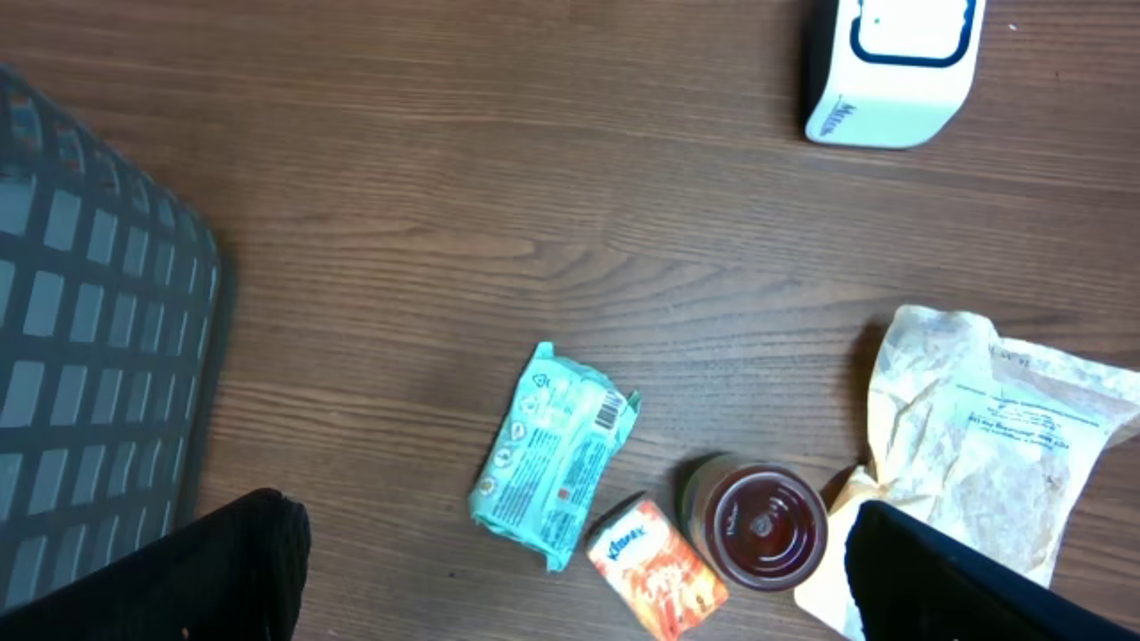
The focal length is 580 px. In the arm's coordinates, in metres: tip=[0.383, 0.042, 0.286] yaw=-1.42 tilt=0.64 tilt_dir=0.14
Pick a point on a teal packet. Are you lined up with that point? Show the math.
Teal packet: pixel (567, 424)
Going straight down, the gripper lands at: (566, 455)
Offset right in the picture ≈ 0.001 m
Offset up in the picture ≈ 0.019 m
Picture right, in the arm's axes = (cos(yaw), sin(yaw)) = (cos(-1.42), sin(-1.42)) = (0.150, -0.989)
Picture up, in the arm's axes = (-sin(yaw), cos(yaw)) = (0.989, 0.150)
Move = offset right × picture right + offset up × picture up = 0.001 × (0.150, -0.989) + 0.019 × (0.989, 0.150) = (0.019, 0.002) m
New position = tip + move = (0.383, 0.042) + (0.019, 0.002) = (0.402, 0.044) m
Distance to move = √(0.019² + 0.002²) = 0.019 m
Lined up (within 0.02 m)? 0.019 < 0.02, so yes
